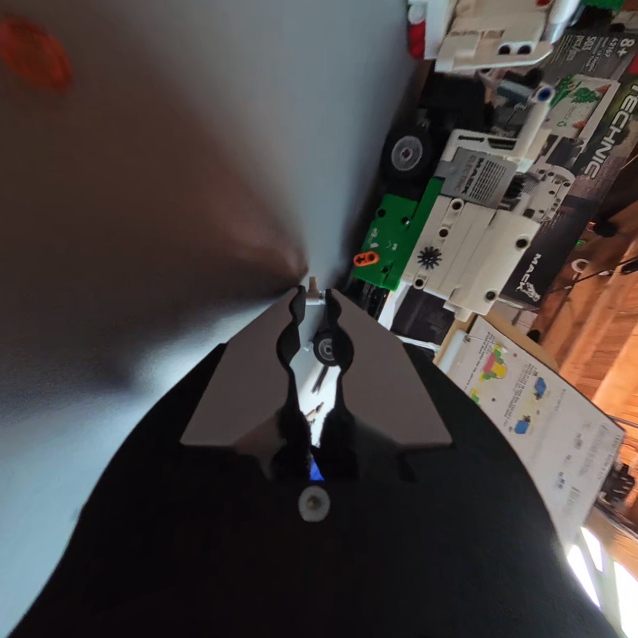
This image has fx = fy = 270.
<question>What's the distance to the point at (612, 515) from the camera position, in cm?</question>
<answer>237.8cm</answer>
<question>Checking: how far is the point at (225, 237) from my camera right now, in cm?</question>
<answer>9.2cm</answer>
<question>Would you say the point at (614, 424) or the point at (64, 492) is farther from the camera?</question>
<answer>the point at (614, 424)</answer>
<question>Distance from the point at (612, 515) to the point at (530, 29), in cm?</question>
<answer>386.4cm</answer>
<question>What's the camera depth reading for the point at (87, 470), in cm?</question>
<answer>8.5cm</answer>
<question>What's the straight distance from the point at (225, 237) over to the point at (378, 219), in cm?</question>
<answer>11.4cm</answer>
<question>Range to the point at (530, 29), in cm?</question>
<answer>11.6cm</answer>
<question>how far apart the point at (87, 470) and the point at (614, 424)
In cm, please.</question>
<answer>80.8cm</answer>
